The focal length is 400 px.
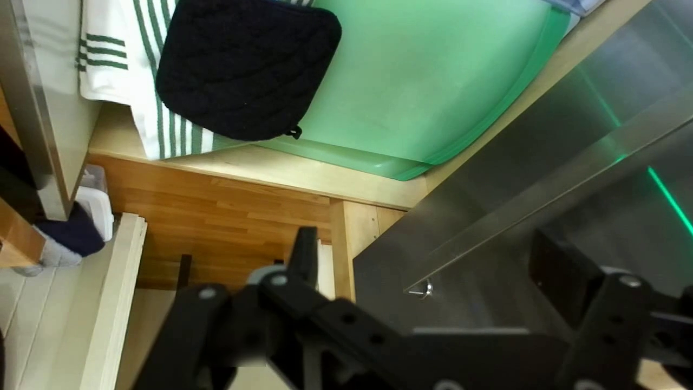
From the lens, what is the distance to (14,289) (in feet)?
4.66

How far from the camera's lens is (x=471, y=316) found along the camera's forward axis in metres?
0.35

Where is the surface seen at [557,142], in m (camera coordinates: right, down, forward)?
(0.154, -0.040, 0.295)

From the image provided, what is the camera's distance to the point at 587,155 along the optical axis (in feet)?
0.81

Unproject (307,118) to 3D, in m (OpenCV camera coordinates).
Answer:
(-0.057, -0.105, 0.534)

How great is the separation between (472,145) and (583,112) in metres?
0.33

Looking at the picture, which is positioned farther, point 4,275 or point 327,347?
point 4,275

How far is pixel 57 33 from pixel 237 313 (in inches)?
13.45

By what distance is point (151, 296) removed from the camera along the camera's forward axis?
244.4 cm

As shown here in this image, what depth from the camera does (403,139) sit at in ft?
1.94

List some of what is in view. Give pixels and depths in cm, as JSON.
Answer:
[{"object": "shiny handle bracket", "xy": [427, 288], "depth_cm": 40.5}]

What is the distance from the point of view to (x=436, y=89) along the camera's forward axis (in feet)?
1.69

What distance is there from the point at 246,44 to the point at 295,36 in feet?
0.15

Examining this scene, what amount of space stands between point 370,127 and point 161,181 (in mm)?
1227

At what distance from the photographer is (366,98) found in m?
0.52

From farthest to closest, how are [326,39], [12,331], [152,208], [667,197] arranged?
[152,208]
[12,331]
[326,39]
[667,197]

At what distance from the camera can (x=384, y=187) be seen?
26.69 inches

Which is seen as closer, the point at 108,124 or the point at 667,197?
the point at 667,197
